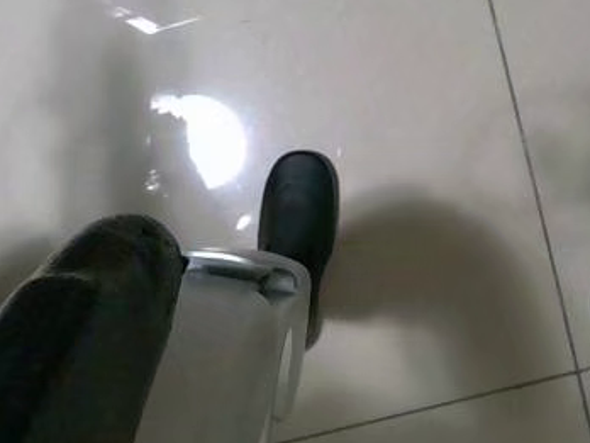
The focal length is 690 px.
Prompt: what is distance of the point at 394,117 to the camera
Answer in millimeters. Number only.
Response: 609

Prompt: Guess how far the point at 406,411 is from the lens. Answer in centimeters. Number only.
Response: 64.7

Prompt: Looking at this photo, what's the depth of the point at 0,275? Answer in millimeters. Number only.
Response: 677

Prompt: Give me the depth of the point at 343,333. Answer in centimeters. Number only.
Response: 64.6

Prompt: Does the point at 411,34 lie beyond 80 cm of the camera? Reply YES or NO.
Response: NO

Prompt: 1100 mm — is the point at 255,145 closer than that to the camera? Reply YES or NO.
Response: YES

